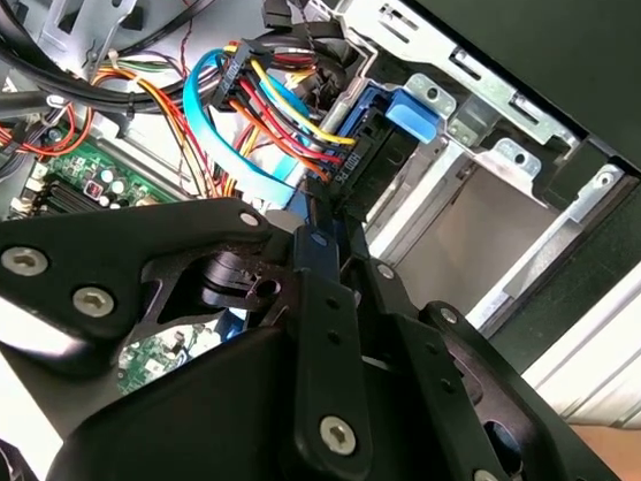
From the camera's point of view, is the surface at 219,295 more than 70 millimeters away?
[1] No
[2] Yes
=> 2
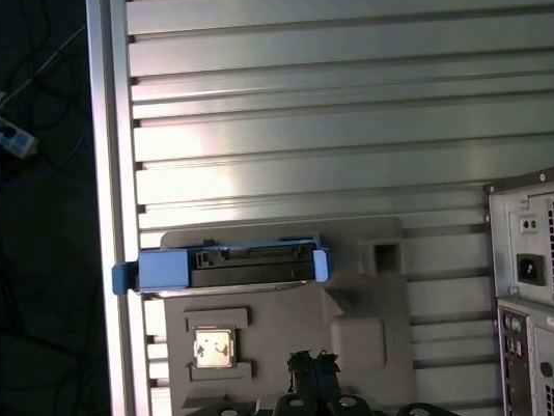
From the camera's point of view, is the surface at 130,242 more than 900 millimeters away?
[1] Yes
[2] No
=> 2
